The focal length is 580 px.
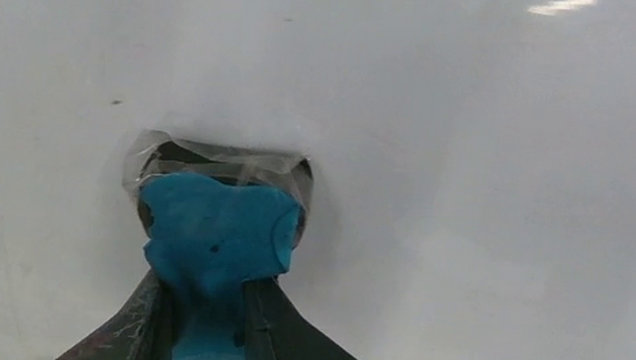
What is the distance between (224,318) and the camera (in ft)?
0.429

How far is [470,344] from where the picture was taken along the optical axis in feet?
0.564

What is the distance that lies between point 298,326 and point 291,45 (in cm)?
5.1

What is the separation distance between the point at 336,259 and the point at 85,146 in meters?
0.067

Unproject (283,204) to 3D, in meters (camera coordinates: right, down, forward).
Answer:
(-0.007, 0.005, 0.120)

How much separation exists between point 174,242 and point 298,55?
1.81 inches

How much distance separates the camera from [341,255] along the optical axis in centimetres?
14.8

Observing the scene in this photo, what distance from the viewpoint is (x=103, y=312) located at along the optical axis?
0.553 feet

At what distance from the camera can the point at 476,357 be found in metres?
0.176

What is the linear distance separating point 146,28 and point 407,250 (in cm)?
8.0

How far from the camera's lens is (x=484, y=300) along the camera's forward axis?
15.8 centimetres

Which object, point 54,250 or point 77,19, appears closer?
point 77,19

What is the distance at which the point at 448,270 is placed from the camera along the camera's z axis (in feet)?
0.492

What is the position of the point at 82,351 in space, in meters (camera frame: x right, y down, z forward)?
(-0.037, 0.027, 0.086)

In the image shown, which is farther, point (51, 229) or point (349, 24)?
point (51, 229)

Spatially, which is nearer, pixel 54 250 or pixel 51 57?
pixel 51 57

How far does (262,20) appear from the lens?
0.346 feet
